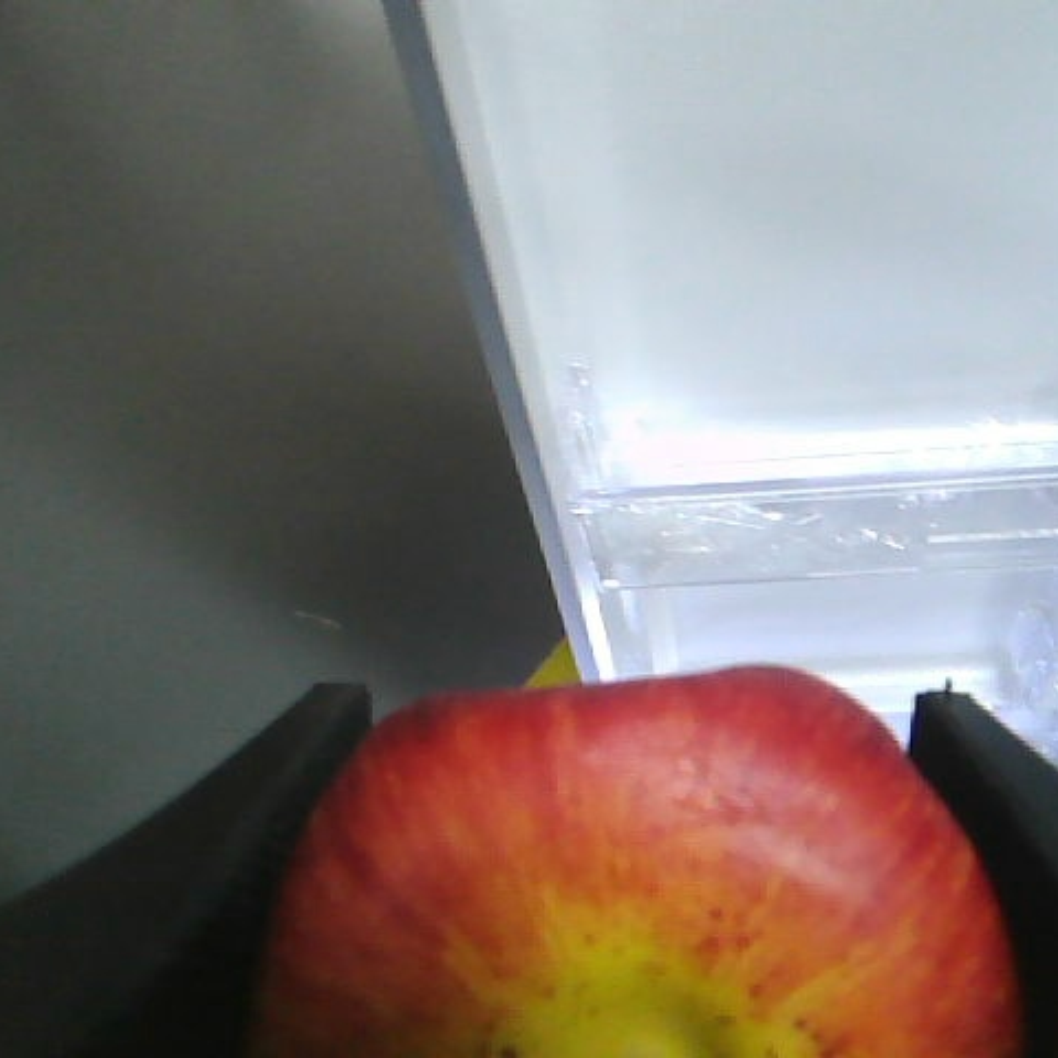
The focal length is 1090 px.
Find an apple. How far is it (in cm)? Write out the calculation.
Position in the image: (708, 865)
Edge pixels: (292, 862), (977, 862)
Size in the image = 977 - 292 = 685 px
Real size ≈ 5.8 cm
Distance = focal length × real size / size in the image = 1090 × 5.8 / 685 = 9.2 cm
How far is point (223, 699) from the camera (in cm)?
131.0
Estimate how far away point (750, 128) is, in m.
0.419
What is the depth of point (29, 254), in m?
1.897
